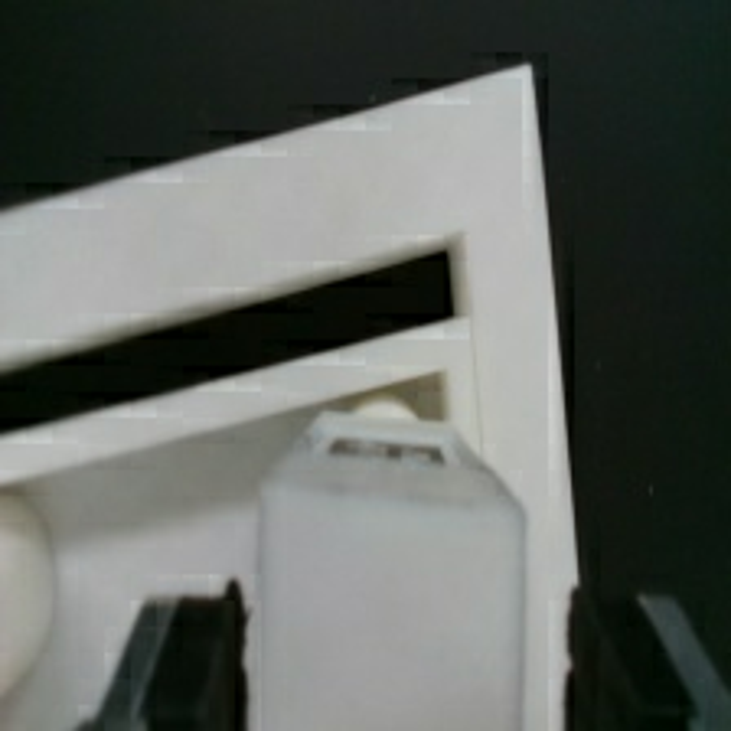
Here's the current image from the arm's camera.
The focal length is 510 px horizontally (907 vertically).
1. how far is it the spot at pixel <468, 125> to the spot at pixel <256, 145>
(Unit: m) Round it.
approx 0.05 m
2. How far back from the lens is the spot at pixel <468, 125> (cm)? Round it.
Around 13 cm.
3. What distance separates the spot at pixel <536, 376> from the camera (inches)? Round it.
About 5 in.
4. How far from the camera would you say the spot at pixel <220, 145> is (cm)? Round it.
It's 16 cm away.
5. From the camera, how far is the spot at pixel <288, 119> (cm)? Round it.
Close to 16 cm.
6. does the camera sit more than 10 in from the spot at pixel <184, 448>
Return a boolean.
False
